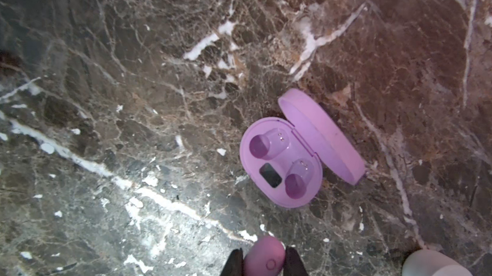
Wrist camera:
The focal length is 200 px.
Query: Someone sees this photo directly on a screen. Which half, left or right, should they look at to find the lid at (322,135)?
Result: right
Query: After a horizontal flip (left swapped with right), which half of the image would the lid be in, left or right?
Result: left
Query: If you read the image row by row starting at the bottom edge, which of the lid or the tiny lilac plastic earbud at (264,258) comes up first?
Result: the tiny lilac plastic earbud
